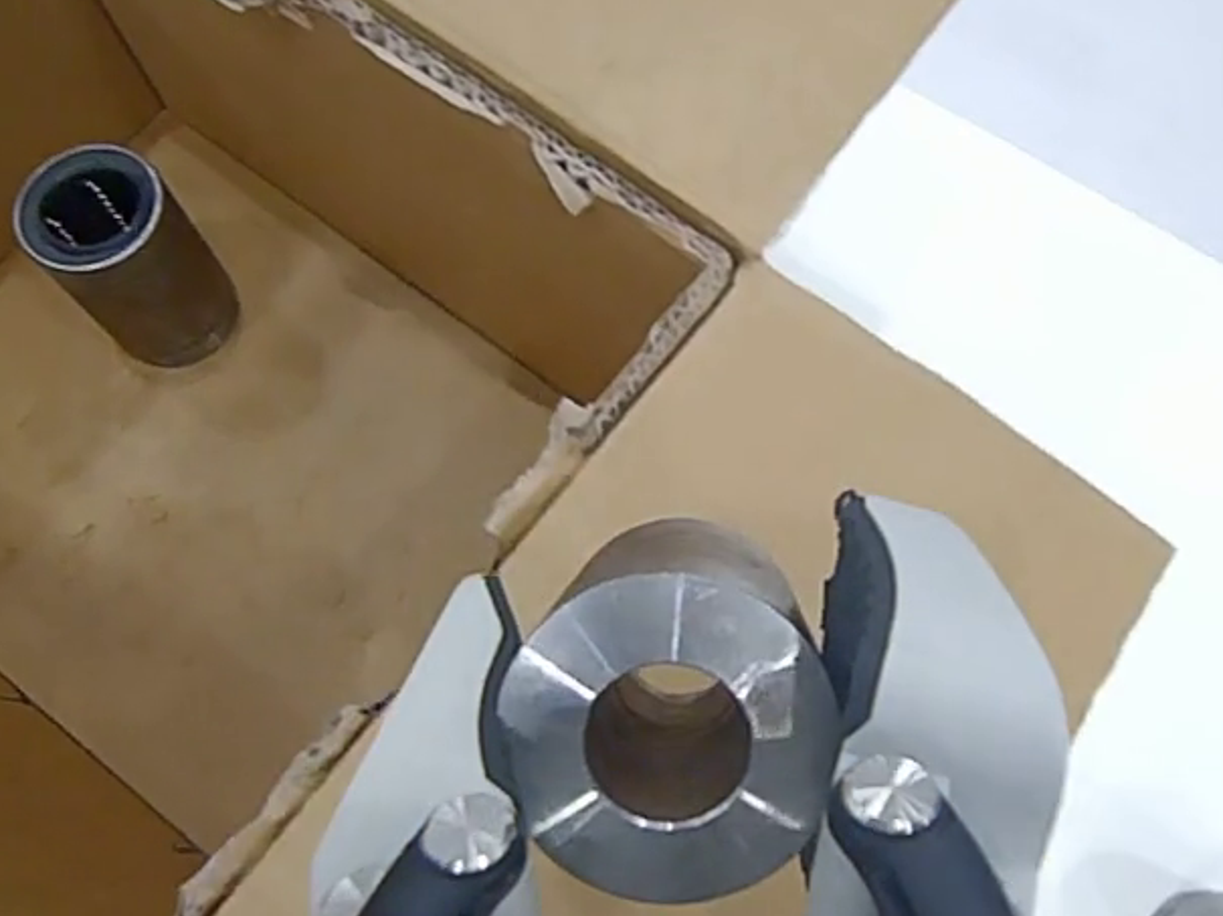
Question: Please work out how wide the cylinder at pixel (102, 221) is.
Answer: About 4.8 centimetres.

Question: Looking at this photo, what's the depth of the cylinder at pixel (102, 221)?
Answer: About 34.7 centimetres.

